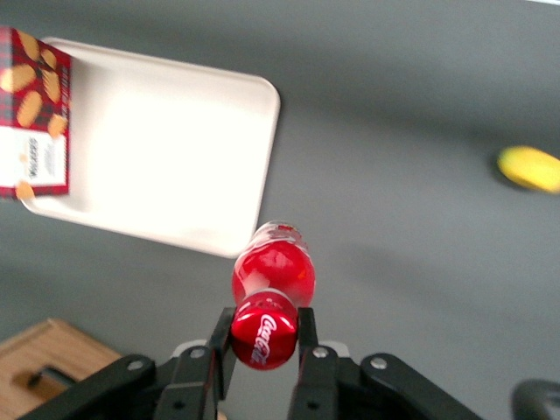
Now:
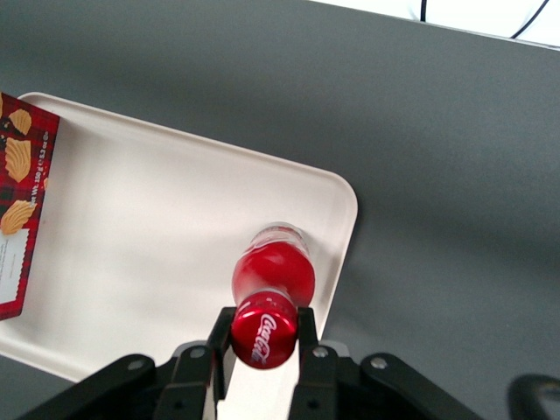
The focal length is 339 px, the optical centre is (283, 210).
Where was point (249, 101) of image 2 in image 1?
[202, 33]
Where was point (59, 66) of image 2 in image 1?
[64, 18]
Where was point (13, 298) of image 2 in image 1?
[63, 182]
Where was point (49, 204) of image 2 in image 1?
[74, 119]
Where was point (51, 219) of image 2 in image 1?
[77, 129]
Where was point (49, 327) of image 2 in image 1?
[89, 201]
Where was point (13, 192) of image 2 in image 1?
[52, 108]
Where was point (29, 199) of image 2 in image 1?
[62, 115]
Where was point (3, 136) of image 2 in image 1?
[40, 68]
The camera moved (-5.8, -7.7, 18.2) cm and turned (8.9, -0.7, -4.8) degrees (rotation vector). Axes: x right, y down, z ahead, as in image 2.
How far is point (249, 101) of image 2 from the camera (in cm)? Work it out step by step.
Same point in image 1: (202, 33)
Lens distortion: small
With the camera's turn undone = (202, 33) rotated by (-8.9, 0.7, 4.8) degrees = (223, 90)
Shift in x = 223 − 249 = -26 px
Pixels from centre = 223 − 283 = -60 px
Depth = (focal length × move right − pixels from centre × move ahead) ÷ shift = (339 × (-5.8) − (-60) × 18.2) ÷ (-26) = (-1966.2 − (-1092)) ÷ (-26) = -874.2 ÷ (-26) = 33.6 cm
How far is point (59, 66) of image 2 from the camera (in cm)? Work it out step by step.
Same point in image 1: (64, 18)
Lens distortion: small
With the camera's turn undone = (64, 18) rotated by (-8.9, 0.7, 4.8) degrees = (99, 68)
Shift in x = 99 − 59 = 40 px
Pixels from centre = 99 − 283 = -184 px
Depth = (focal length × move right − pixels from centre × move ahead) ÷ shift = (339 × (-5.8) − (-184) × 18.2) ÷ 40 = (-1966.2 − (-3348.8)) ÷ 40 = 1382.6 ÷ 40 = 34.6 cm
